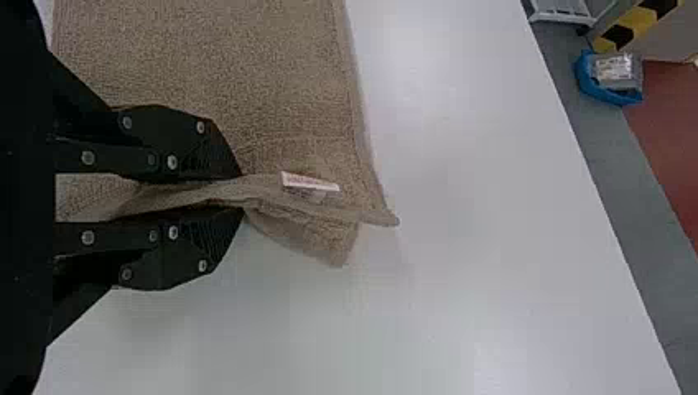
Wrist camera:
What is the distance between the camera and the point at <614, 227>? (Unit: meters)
Looks like 1.39 m.
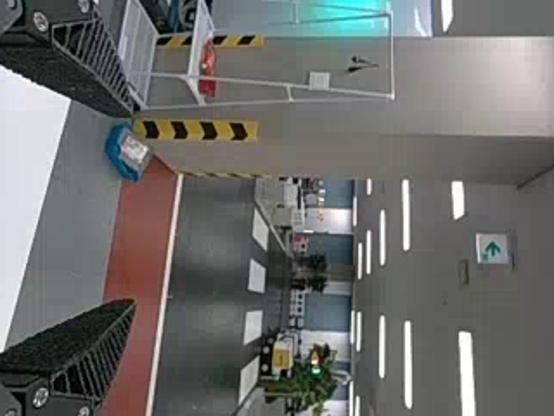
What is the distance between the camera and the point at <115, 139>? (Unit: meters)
Looks like 2.13 m.
